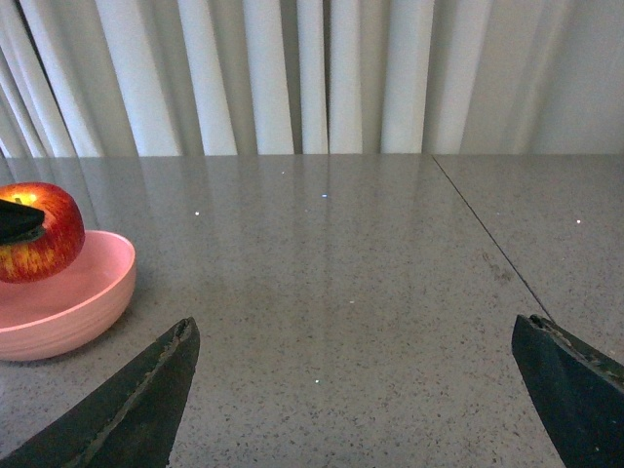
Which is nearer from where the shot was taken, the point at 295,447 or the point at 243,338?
the point at 295,447

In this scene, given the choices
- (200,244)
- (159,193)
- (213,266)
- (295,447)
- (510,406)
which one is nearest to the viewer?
(295,447)

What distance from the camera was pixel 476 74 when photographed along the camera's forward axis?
2.181 ft

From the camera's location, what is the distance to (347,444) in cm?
23.8

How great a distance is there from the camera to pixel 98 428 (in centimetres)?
6.3

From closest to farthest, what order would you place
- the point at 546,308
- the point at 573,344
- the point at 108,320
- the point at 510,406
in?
the point at 573,344, the point at 510,406, the point at 108,320, the point at 546,308

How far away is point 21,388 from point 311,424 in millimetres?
211

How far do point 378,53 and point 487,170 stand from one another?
0.885 ft

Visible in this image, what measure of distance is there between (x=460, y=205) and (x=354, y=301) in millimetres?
257

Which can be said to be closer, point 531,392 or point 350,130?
point 531,392

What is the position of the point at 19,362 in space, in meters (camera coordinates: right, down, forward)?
(-0.227, 0.096, 0.298)

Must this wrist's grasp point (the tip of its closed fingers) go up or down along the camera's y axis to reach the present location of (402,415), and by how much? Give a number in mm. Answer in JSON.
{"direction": "down", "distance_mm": 94}

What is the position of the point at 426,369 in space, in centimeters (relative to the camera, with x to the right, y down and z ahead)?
(8.4, 9.6, 28.6)

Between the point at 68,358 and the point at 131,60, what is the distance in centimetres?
52.6

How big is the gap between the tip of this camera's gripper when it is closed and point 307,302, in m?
0.257

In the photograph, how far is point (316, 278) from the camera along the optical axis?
0.386 metres

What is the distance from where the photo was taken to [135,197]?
56.6cm

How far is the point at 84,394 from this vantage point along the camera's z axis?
10.71 inches

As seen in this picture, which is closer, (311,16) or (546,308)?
(546,308)

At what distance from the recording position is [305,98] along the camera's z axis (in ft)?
2.214

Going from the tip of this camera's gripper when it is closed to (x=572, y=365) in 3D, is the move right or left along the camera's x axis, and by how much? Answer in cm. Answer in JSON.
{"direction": "right", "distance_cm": 4.6}

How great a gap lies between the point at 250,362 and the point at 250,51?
0.536m

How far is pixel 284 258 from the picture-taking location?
419 millimetres

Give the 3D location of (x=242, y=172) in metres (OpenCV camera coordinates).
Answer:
(-0.116, -0.110, 0.643)

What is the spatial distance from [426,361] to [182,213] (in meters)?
0.368

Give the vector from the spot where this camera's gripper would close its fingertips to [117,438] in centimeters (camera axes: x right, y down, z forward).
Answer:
(-4.1, 1.2, -3.5)

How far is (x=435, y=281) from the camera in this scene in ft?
1.245
